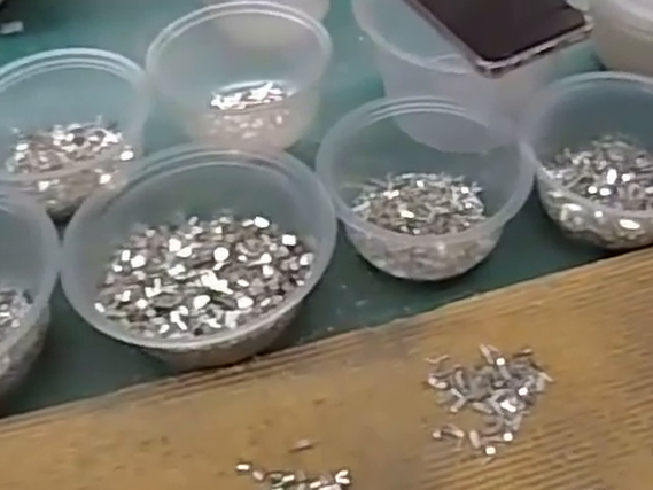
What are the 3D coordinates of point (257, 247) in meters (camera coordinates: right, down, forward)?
(-0.036, 0.001, 0.470)

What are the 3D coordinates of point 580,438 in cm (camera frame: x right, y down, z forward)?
(12.2, 9.2, 40.3)

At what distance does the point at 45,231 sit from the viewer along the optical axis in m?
0.445

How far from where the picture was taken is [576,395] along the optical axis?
41.6 cm

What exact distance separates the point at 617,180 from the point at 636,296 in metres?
0.086

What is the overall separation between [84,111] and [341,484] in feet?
1.003

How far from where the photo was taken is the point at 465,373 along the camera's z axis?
427 mm

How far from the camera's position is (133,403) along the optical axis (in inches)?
17.15

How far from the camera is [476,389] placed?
42.1 cm

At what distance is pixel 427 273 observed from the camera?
1.528ft

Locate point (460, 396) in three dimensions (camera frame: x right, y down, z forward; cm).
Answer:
(6.7, 7.4, 42.0)

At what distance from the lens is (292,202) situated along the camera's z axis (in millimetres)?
471

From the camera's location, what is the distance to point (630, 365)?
1.388 feet

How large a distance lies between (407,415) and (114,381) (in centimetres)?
15.7

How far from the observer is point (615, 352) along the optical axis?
428mm

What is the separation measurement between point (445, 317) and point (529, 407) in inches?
2.67

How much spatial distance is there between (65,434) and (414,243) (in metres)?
0.205
